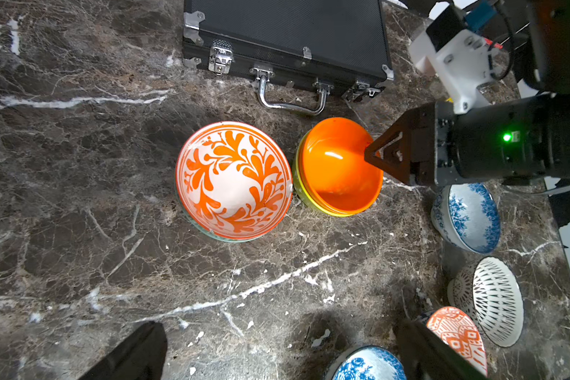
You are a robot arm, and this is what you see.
Forward gap along the tool axis between gripper tips and the metal handle?
Roughly 29.4 centimeters.

Estimate how far the orange-leaf bowl at x=233, y=176 sits to the left or right of the gripper tips.
5.5 centimeters to the left.

Compute the lateral displacement of the glossy orange bowl at x=342, y=182 from the center of the fingertips.
8.1 centimeters to the right.

Which way is the metal handle from the gripper, left or right?
Left.

I want to know how far the orange-leaf bowl at x=233, y=176 is from the camera.
Roughly 28.0 centimeters.

Please estimate how far the glossy orange bowl at x=342, y=182 lies ahead of the gripper tips along its pointing axis.
Roughly 23.5 centimeters.

